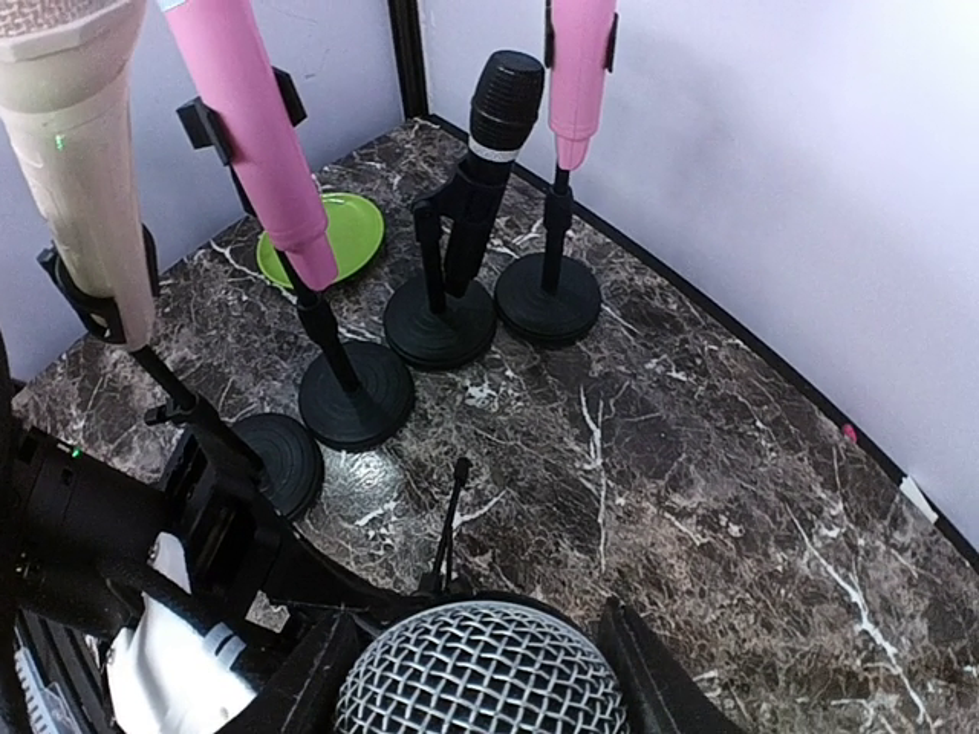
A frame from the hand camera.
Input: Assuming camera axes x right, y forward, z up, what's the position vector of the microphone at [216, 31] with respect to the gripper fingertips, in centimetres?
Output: (-10.0, 6.3, 18.2)
